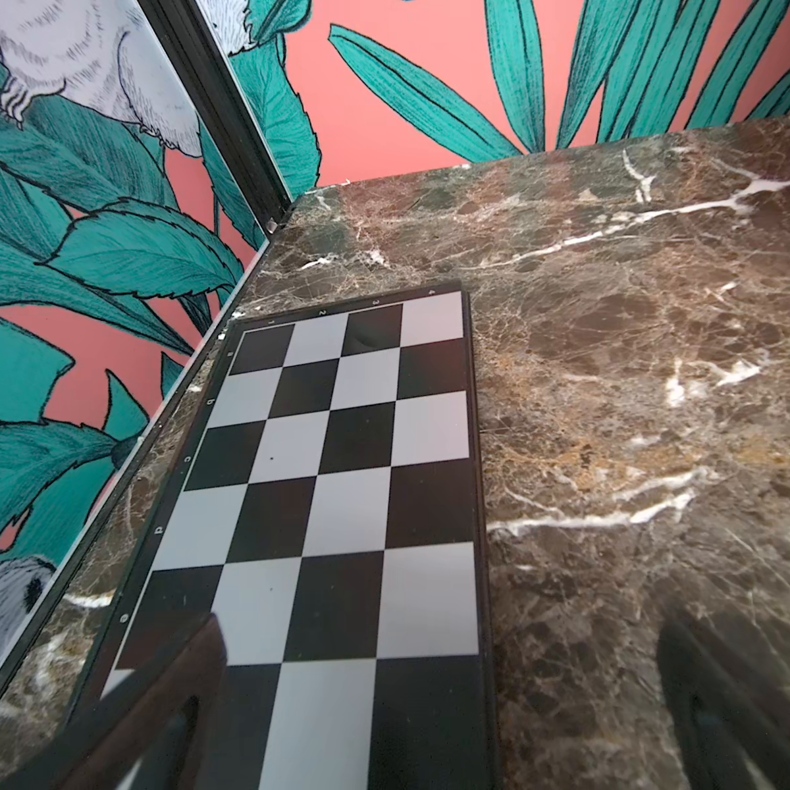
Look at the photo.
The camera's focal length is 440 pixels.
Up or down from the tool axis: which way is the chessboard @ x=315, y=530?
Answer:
down
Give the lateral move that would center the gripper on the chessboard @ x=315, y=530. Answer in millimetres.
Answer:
left: 47 millimetres
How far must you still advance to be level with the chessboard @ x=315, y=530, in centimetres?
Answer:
roughly 6.4 centimetres
